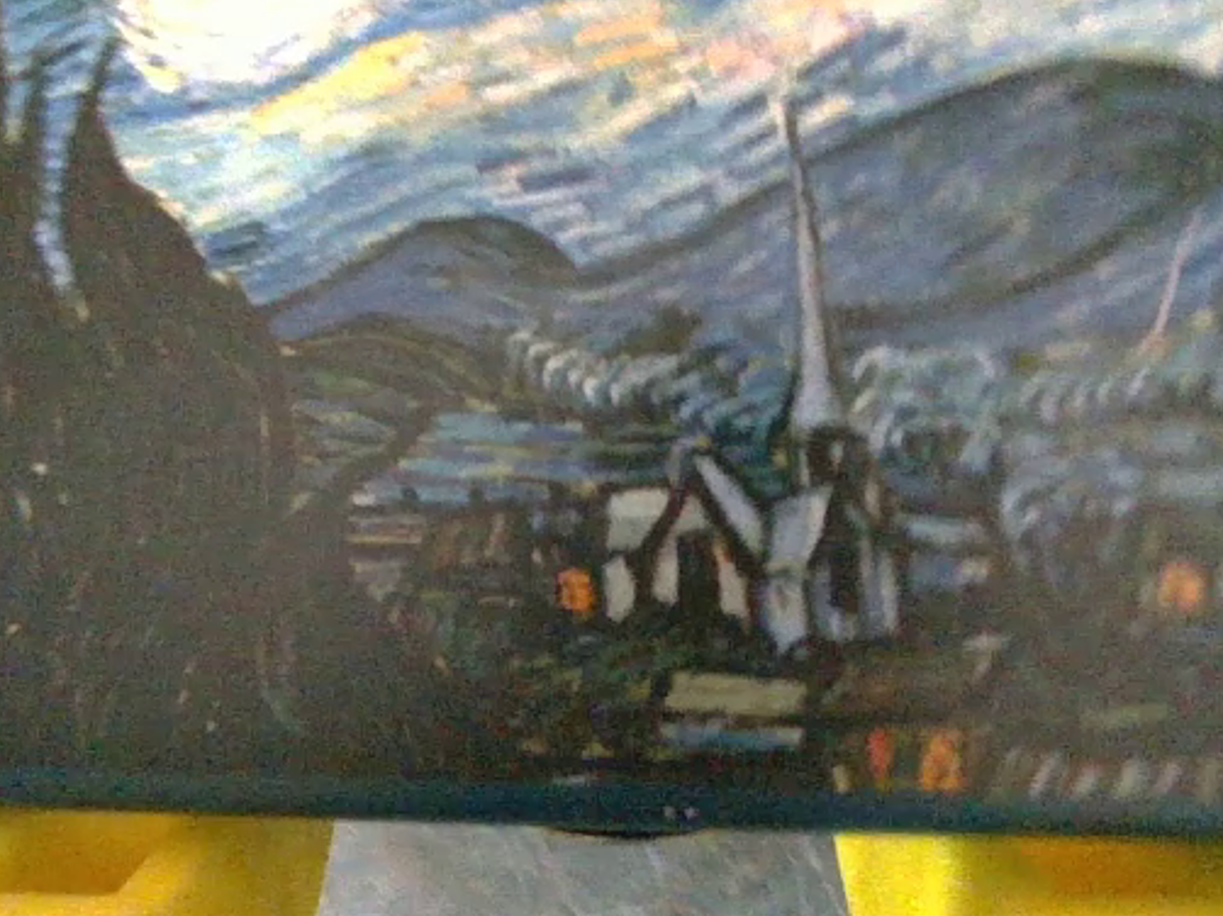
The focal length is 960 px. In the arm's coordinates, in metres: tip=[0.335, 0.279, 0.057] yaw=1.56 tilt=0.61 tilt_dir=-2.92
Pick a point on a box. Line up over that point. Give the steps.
Box: at (598, 310)
Going straight down, the gripper lands at: (586, 757)
Offset right in the image ≈ 0.007 m
Offset up in the image ≈ 0.036 m
Image right, in the arm's axes = (cos(yaw), sin(yaw)) = (cos(1.56), sin(1.56)) = (0.011, 1.000)
Image up, in the arm's axes = (-sin(yaw), cos(yaw)) = (-1.000, 0.011)
Move = offset right · image right + offset up · image up = 0.007 · (0.011, 1.000) + 0.036 · (-1.000, 0.011) = (-0.036, 0.007) m
Target = tip + move = (0.335, 0.279) + (-0.036, 0.007) = (0.299, 0.286) m
Distance to move = √((-0.036)² + 0.007²) = 0.037 m
Lined up before the move (within 0.02 m)? 0.037 ≥ 0.02, so no
